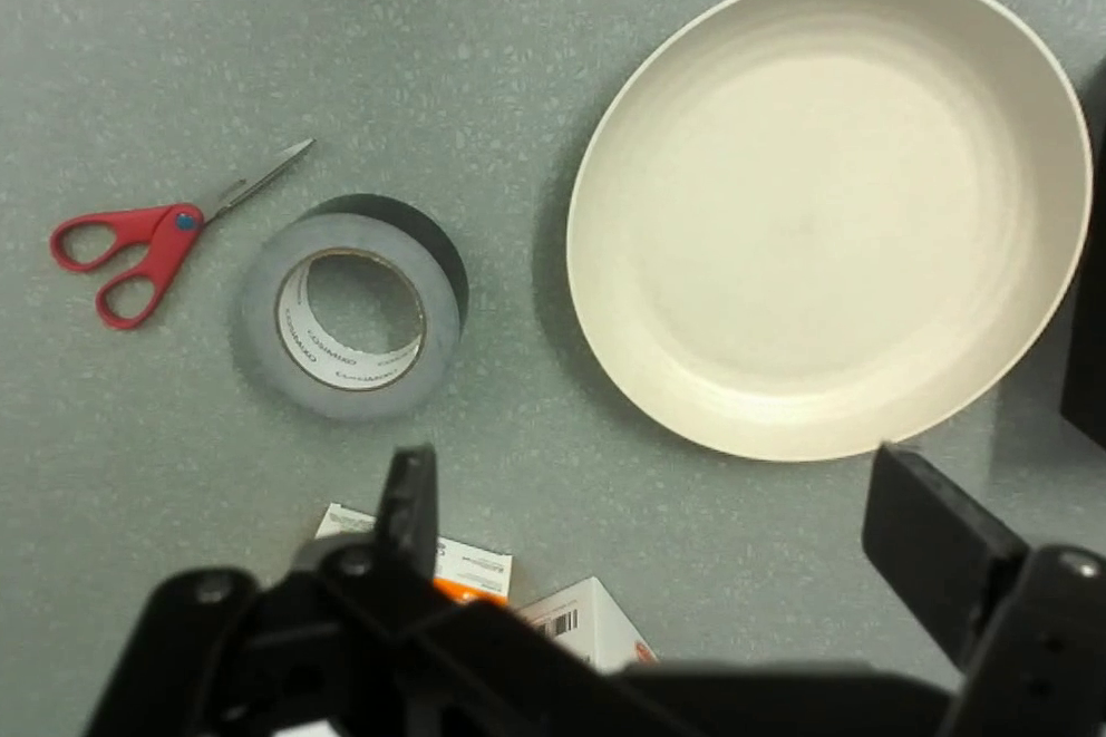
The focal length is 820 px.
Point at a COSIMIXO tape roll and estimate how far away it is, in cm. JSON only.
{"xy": [360, 386], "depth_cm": 45.5}
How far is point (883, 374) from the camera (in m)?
0.461
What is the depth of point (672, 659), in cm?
56.2
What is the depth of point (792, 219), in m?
0.435
